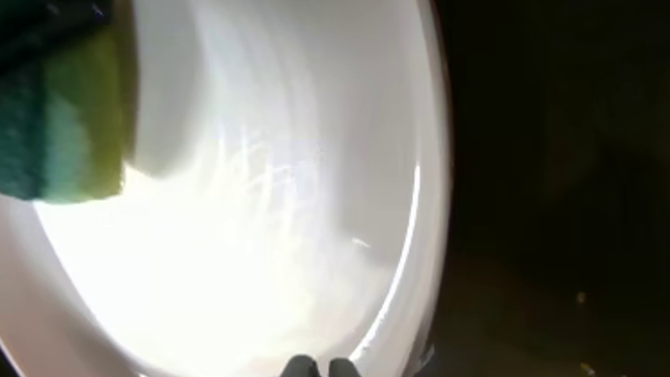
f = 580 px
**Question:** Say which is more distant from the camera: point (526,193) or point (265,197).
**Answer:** It would be point (265,197).

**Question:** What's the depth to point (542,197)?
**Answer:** Depth: 3.8 in.

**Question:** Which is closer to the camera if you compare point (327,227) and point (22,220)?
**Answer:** I'd say point (327,227).

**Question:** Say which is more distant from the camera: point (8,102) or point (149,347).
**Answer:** Point (149,347), it's more distant.

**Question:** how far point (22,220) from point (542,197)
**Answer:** approx 6.6 in

